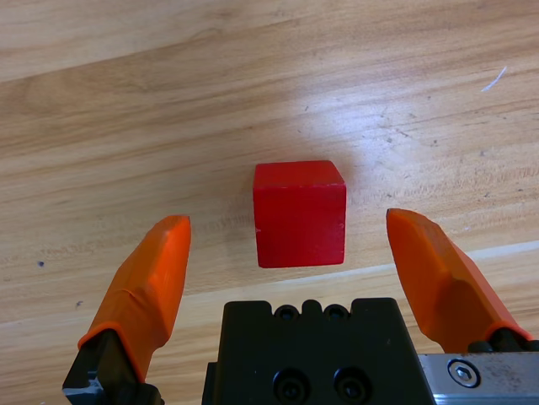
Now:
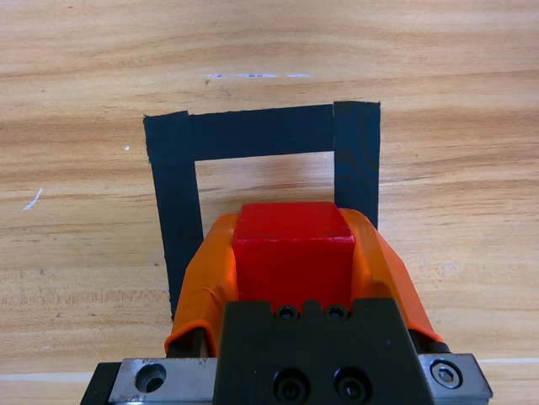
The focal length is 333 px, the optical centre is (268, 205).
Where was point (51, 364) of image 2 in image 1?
[467, 243]
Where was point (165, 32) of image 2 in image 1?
out of view
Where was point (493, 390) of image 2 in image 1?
out of view
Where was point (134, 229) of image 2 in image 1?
out of view
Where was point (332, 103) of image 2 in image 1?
out of view
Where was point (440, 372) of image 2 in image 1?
on the gripper
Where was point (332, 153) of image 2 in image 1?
out of view
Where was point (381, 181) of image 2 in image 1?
out of view
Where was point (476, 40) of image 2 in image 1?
out of view
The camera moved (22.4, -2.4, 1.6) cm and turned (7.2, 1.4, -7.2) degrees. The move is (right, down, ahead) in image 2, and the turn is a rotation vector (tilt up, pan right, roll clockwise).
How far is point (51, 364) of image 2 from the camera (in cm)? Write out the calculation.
Same point in image 1: (467, 243)
Lens distortion: small
Without the rotation = (467, 243) rotated by (-7.2, -1.4, 7.2) degrees = (452, 310)
Parallax in x = 452 − 51 = 401 px
Pixels from centre = 452 − 268 = 184 px
Depth = (focal length × move right − pixels from centre × move ahead) ÷ parallax = (333 × 22.4 − 184 × 1.6) ÷ 401 = (7459.2 − 294.4) ÷ 401 = 7164.8 ÷ 401 = 17.9 cm
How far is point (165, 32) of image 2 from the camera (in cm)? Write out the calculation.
Same point in image 1: out of view, so can't triangulate
Estimated depth ≈ 13.6 cm
